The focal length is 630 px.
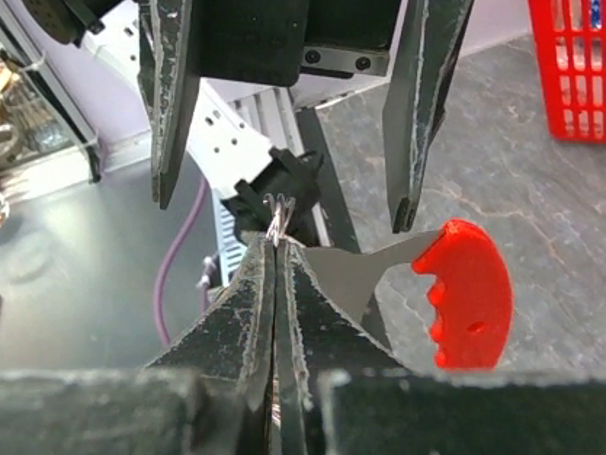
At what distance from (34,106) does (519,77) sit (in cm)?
68.5

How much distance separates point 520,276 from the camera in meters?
0.617

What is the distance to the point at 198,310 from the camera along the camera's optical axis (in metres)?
0.693

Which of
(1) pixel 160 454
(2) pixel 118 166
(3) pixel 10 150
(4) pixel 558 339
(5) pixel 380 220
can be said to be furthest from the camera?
(3) pixel 10 150

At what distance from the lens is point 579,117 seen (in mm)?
660

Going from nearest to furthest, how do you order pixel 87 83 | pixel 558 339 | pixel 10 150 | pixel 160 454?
pixel 160 454 → pixel 558 339 → pixel 87 83 → pixel 10 150

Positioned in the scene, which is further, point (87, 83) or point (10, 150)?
point (10, 150)

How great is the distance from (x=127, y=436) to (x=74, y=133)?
0.903 meters

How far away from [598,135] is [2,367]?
712mm

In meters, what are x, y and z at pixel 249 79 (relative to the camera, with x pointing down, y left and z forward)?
(-0.058, 0.021, 0.239)

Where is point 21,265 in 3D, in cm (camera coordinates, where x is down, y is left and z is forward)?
(4.9, 37.1, 81.6)

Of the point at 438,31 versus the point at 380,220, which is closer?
the point at 438,31

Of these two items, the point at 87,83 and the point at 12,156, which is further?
the point at 12,156

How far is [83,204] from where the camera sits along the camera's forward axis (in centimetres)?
86.0

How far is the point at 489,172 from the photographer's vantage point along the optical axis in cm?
70.5

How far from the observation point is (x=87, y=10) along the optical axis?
1.638ft

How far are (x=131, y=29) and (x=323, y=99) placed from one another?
0.408m

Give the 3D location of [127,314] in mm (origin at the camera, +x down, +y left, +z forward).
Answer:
(98, 201, 717)

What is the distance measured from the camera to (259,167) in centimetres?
57.1

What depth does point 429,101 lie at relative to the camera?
0.182 metres

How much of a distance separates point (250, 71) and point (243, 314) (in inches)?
6.16

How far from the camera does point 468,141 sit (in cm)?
74.2

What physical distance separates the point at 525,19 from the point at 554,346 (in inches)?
20.74
